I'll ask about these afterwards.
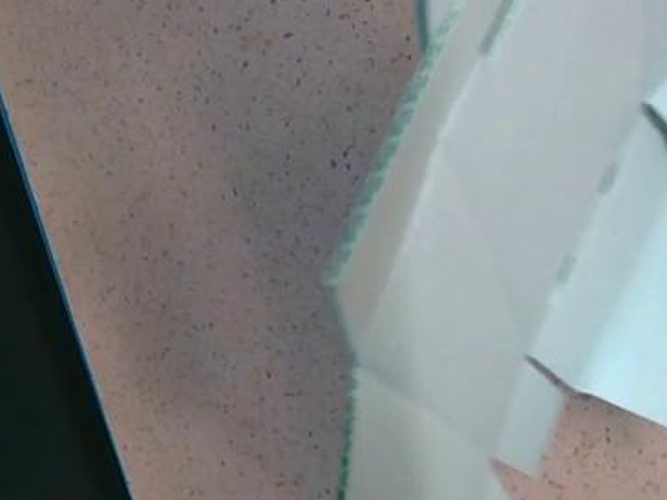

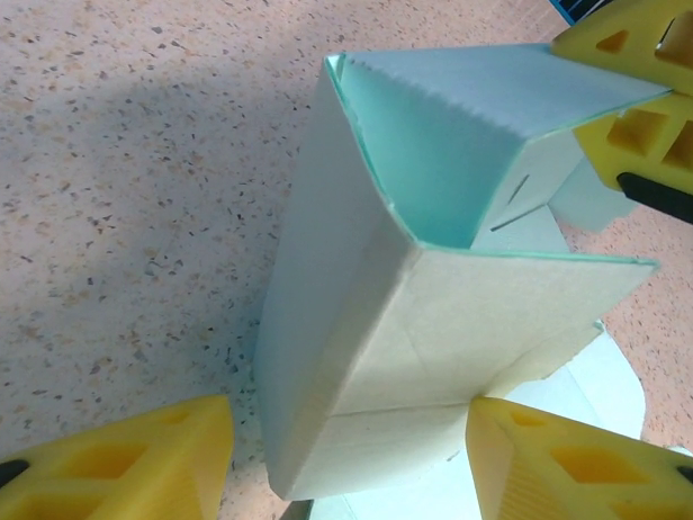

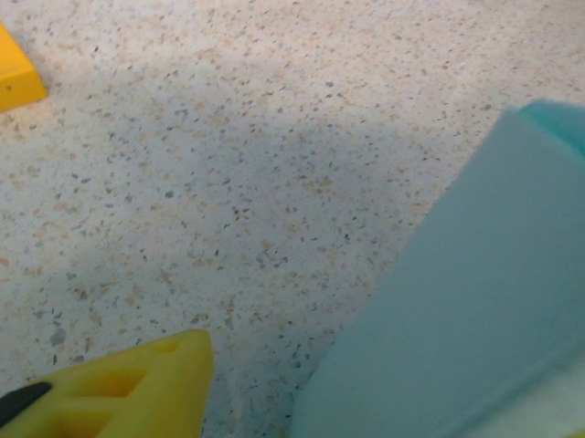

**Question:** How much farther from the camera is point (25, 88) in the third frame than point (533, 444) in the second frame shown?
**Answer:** 2.8 in.

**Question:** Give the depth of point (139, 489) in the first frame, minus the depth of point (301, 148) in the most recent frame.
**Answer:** 13.4 in.

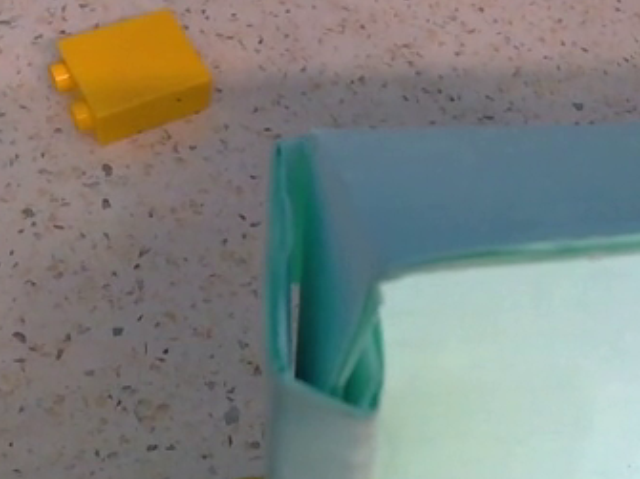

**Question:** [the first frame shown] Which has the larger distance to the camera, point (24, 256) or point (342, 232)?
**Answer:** Point (24, 256).

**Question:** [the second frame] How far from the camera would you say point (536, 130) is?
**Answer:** Approximately 2.4 in.

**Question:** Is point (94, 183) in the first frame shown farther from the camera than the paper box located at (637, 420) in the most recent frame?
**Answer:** Yes.

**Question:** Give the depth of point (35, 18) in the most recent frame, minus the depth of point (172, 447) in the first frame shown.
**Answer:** -9.4 in.

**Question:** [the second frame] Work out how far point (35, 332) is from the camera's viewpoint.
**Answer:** Approximately 4.7 in.

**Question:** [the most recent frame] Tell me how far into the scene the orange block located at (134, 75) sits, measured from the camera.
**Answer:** Approximately 8.8 in.

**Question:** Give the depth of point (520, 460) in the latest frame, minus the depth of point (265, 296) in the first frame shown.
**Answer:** -12.4 in.

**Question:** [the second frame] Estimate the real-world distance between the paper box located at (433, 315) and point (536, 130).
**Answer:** Approximately 1.2 in.

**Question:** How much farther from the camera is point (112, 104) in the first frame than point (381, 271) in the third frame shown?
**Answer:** 12.3 in.

